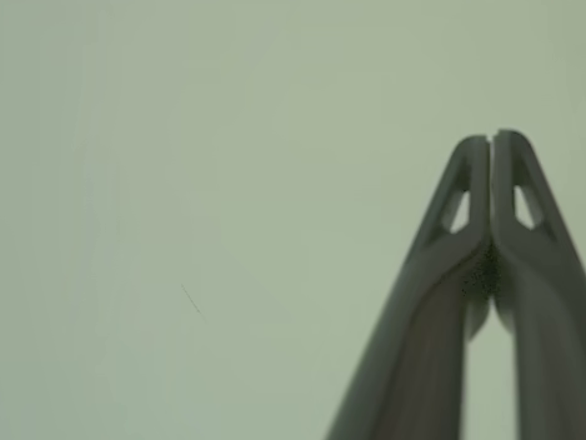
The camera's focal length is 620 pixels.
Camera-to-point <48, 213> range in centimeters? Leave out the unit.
69.3
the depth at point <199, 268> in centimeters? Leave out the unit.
74.2
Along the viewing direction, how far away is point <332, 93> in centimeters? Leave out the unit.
58.3
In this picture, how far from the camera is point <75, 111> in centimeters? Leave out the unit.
61.0
